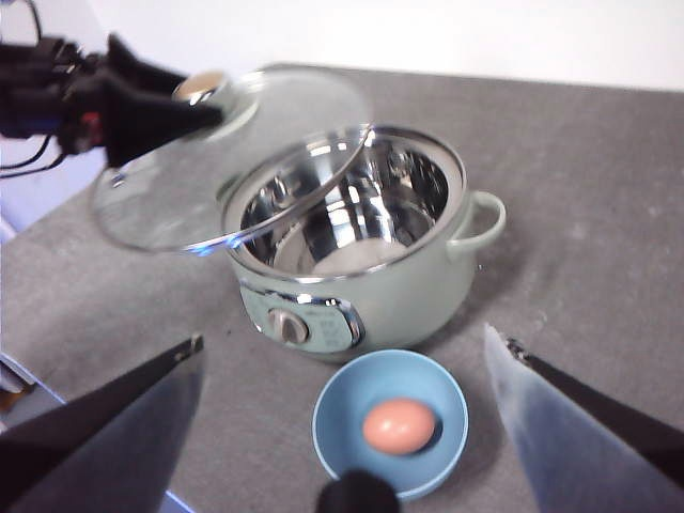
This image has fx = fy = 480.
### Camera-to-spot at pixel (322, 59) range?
Approx. 100.3 centimetres

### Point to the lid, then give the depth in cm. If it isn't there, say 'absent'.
(183, 183), 43.9 centimetres

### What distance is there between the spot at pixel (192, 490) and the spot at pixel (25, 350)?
Approx. 31.3 centimetres

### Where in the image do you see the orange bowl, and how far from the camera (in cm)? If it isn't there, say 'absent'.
absent

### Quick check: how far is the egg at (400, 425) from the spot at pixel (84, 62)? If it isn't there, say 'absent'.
Approx. 36.6 centimetres

